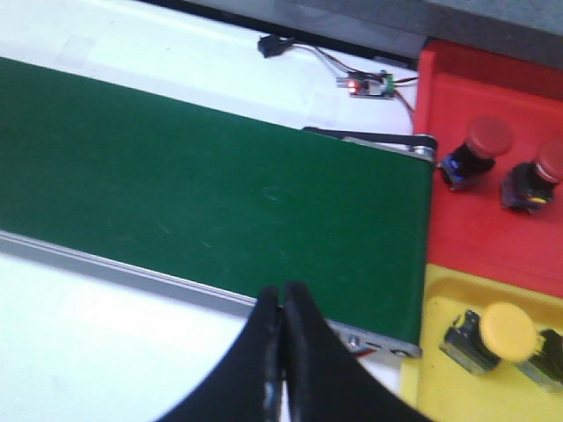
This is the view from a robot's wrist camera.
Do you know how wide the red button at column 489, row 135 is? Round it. 4 centimeters
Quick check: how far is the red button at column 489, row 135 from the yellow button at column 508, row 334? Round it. 16 centimeters
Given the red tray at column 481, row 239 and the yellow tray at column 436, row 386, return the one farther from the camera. the red tray
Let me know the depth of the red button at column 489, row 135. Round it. 36 centimeters
